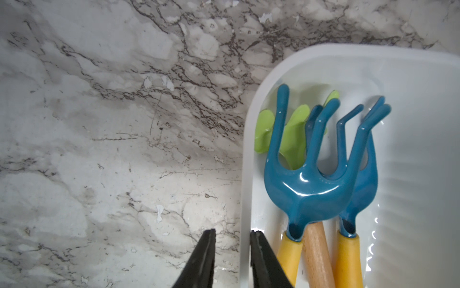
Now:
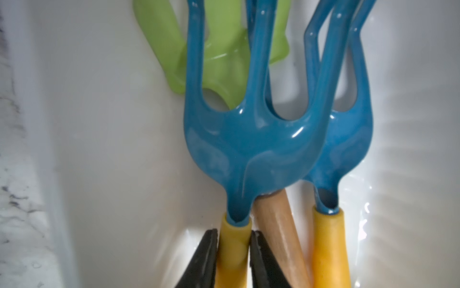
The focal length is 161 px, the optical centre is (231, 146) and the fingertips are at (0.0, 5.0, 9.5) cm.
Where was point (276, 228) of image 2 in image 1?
[316, 244]
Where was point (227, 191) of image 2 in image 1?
[289, 217]
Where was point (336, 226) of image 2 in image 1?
[354, 246]
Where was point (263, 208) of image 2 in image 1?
[308, 230]
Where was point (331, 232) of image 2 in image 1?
[350, 249]
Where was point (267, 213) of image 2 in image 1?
[311, 233]
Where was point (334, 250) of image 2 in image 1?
[351, 262]
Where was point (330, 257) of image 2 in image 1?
[348, 267]
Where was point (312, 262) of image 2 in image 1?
[335, 269]
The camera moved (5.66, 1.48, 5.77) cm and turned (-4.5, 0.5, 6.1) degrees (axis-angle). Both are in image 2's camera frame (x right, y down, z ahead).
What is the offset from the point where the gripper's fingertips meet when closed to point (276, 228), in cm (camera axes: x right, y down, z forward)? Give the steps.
In image 1: (316, 244)
Lens distortion: small
Corrected for the turn = (316, 244) rotated by (4.5, -0.5, -6.1) degrees = (320, 218)
Shift in x = 320 - 276 = 44 px
Pixels from centre = 320 - 231 = 89 px
Depth = (focal length · move right - pixels from centre · move ahead) / shift = (161 · 5.66 - 89 · 5.77) / 44 = (911.26 - 513.53) / 44 = 397.73 / 44 = 9.0 cm
Right of the camera ≈ 2.5 cm
Down from the camera ≈ 4.3 cm
From the fingertips = (right, down, depth) - fingertips = (2.5, 4.3, 9.0) - (0.0, 5.0, 9.5) = (2.5, -0.7, -0.5) cm
Between the fingers? maybe
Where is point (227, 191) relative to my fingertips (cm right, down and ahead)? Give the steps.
In image 1: (289, 217)
Lens distortion: small
Corrected for the turn = (289, 217) rotated by (4.5, -0.5, -6.1) degrees = (292, 196)
Shift in x = 292 - 227 = 65 px
Pixels from centre = 292 - 231 = 61 px
Depth = (focal length · move right - pixels from centre · move ahead) / shift = (161 · 5.66 - 61 · 5.77) / 65 = (911.26 - 351.97) / 65 = 559.29 / 65 = 8.6 cm
Right of the camera ≈ -0.2 cm
Down from the camera ≈ 2.2 cm
From the fingertips = (right, down, depth) - fingertips = (-0.2, 2.2, 8.6) - (0.0, 5.0, 9.5) = (-0.2, -2.8, -0.9) cm
Between the fingers? no
